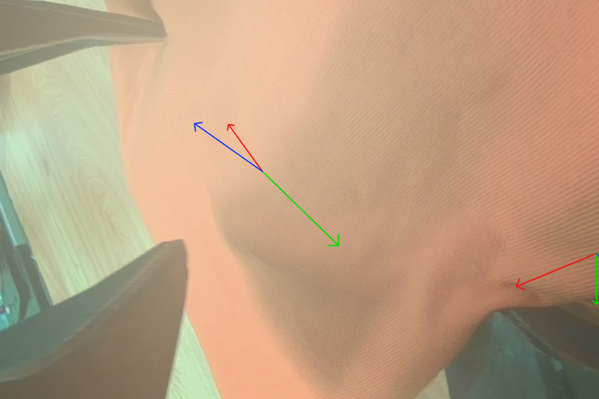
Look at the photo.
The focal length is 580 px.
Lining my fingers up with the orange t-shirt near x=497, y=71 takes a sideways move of 1.3 inches to the right.
